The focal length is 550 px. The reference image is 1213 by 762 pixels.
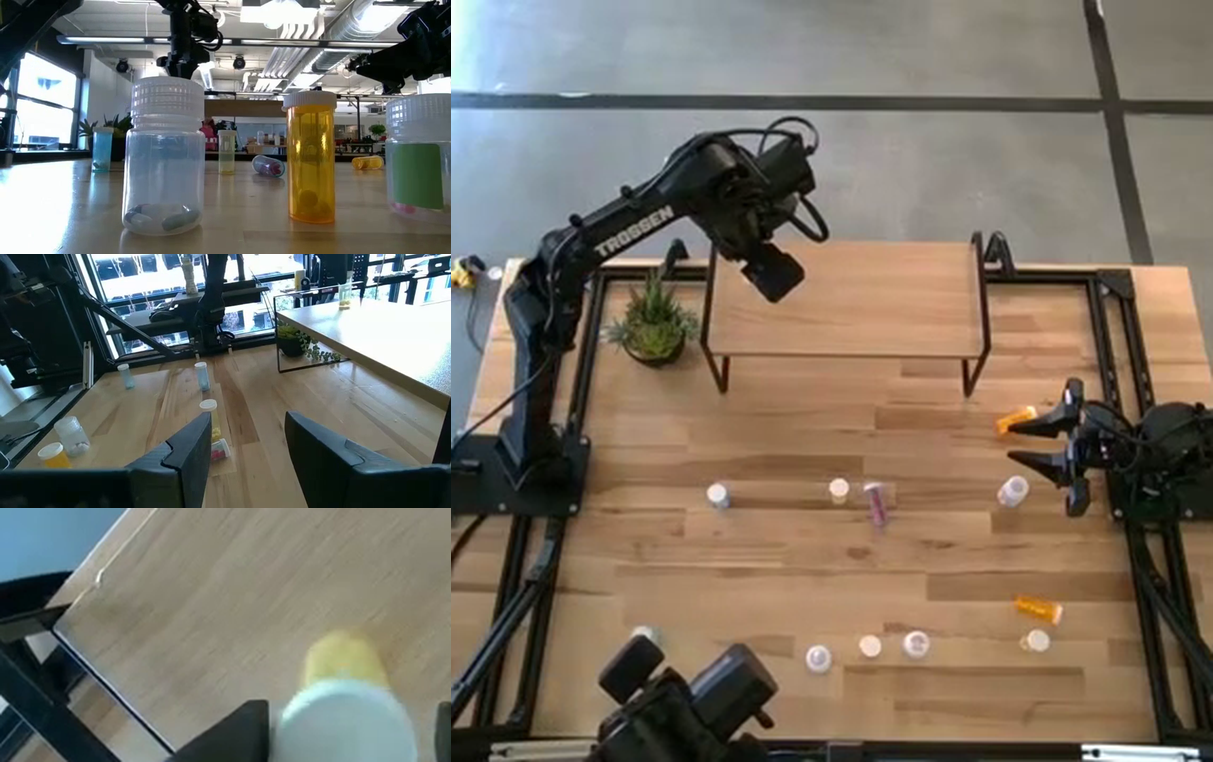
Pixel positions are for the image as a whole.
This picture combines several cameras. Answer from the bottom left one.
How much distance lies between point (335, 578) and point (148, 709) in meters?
0.071

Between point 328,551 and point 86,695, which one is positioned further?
point 86,695

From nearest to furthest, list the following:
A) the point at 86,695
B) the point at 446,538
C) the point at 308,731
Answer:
the point at 308,731 → the point at 446,538 → the point at 86,695

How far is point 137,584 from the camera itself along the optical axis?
16.8 centimetres

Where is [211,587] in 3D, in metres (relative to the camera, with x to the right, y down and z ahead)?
(-0.003, -0.014, 0.161)

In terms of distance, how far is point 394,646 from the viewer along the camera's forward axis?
0.147 metres

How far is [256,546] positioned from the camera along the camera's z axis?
15.4 centimetres

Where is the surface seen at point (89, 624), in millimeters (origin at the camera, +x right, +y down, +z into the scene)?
(-40, -3, 175)

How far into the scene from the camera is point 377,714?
0.305 ft

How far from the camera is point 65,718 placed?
13.9 centimetres

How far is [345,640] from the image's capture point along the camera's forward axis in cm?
14.8

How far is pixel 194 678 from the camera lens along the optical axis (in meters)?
0.168

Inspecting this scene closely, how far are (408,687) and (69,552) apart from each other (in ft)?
3.976

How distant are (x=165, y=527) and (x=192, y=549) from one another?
0.40 inches

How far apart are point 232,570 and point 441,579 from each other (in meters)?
0.058

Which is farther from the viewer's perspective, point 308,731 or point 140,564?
point 140,564

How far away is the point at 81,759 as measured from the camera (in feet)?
0.458
